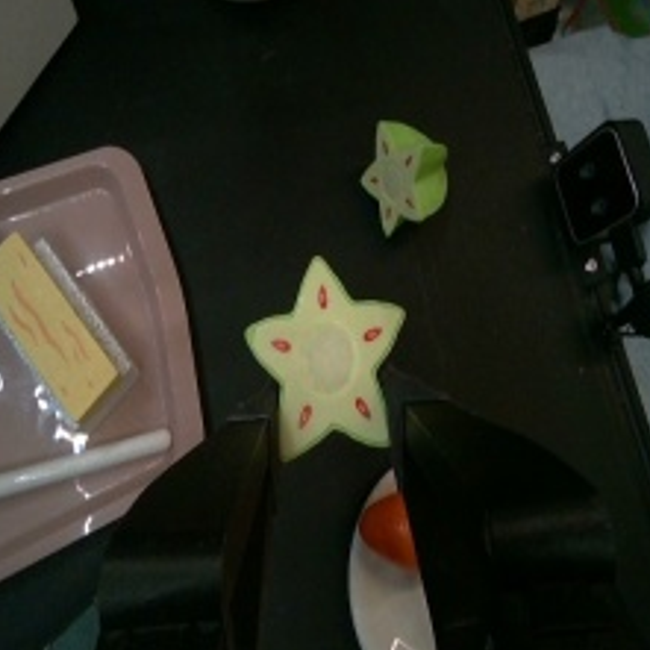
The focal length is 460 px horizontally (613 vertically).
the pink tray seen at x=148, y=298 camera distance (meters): 0.254
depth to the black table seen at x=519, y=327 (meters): 0.289
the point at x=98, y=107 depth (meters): 0.273
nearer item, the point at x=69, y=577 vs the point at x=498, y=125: point at x=69, y=577
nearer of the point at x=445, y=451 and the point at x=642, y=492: point at x=445, y=451
